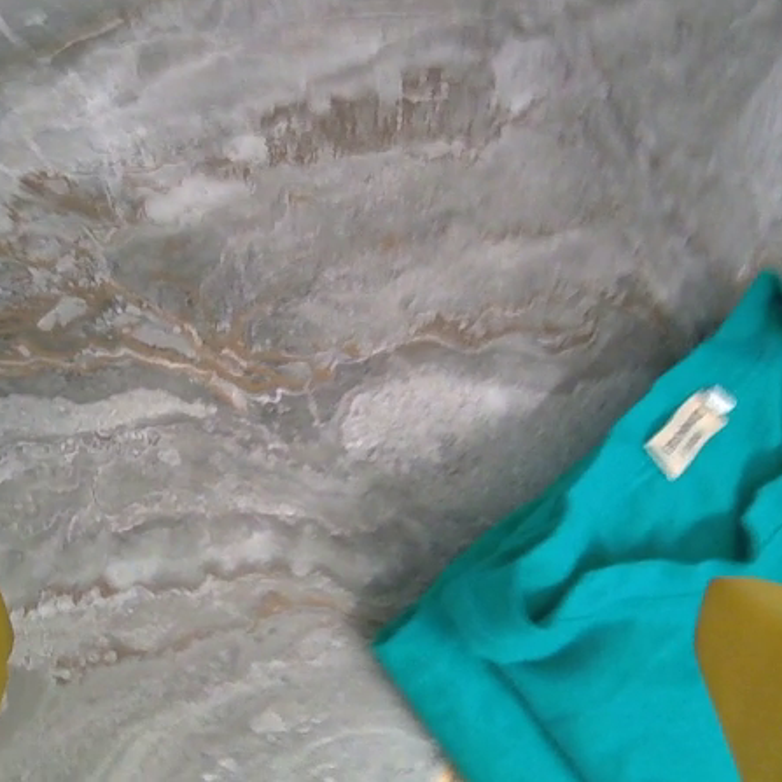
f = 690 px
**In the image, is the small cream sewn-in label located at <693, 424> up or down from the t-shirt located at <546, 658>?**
up

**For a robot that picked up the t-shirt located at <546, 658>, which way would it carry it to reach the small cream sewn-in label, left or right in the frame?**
right

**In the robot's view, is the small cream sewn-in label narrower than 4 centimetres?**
yep

